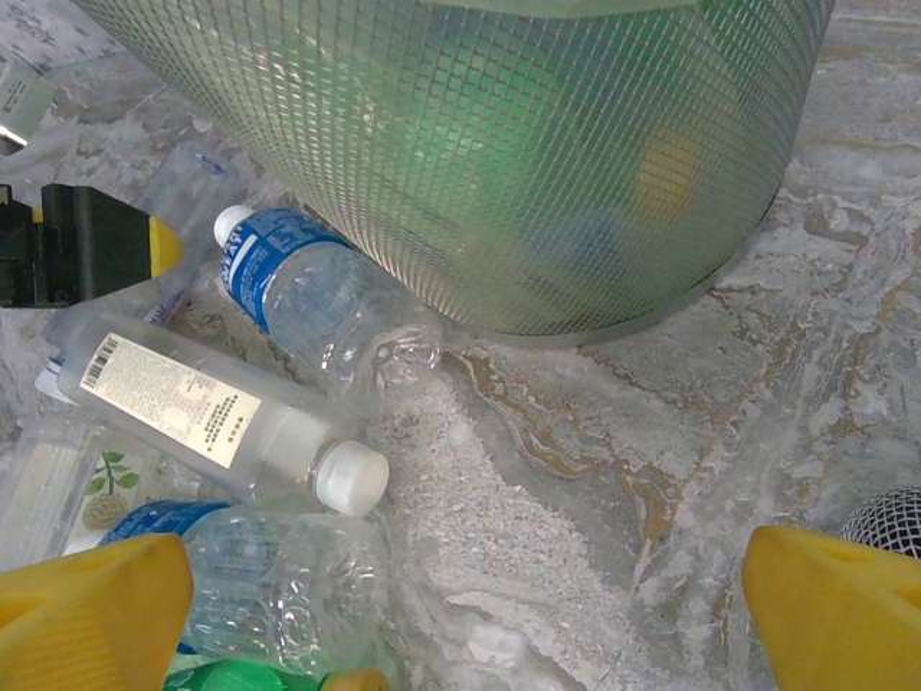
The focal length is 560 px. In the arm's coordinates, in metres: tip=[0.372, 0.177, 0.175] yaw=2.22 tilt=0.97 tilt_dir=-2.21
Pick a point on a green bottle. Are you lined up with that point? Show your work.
Green bottle: pixel (235, 670)
Where the gripper would land if it went straight down: (612, 598)
Error right in the picture ≈ -0.147 m
Error up in the picture ≈ -0.024 m
Picture right, in the arm's axes = (cos(yaw), sin(yaw)) = (cos(2.22), sin(2.22)) = (-0.605, 0.797)
Picture up, in the arm's axes = (-sin(yaw), cos(yaw)) = (-0.797, -0.605)
Move = error right × picture right + error up × picture up = -0.147 × (-0.605, 0.797) + (-0.024) × (-0.797, -0.605) = (0.108, -0.103) m
New position = tip + move = (0.372, 0.177) + (0.108, -0.103) = (0.480, 0.074) m
Distance to move = √(0.108² + (-0.103)²) = 0.149 m
Lined up (within 0.02 m)? 0.149 ≥ 0.02, so no
